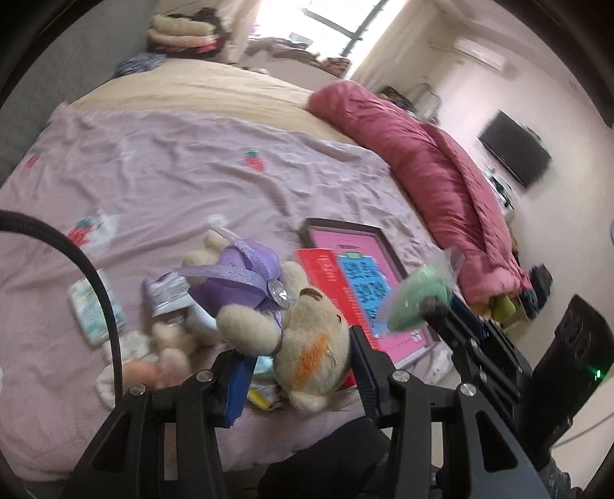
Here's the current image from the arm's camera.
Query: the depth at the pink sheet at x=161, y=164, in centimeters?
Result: Around 38.2 centimeters.
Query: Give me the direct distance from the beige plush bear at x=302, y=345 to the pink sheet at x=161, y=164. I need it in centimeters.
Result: Around 47.7 centimeters.
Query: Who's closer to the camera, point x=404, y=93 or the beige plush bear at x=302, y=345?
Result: The beige plush bear at x=302, y=345.
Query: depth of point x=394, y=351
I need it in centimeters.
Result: Around 38.1 centimeters.
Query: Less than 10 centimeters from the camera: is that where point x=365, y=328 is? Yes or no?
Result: No.
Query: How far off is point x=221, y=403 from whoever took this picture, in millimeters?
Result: Around 68 millimeters.
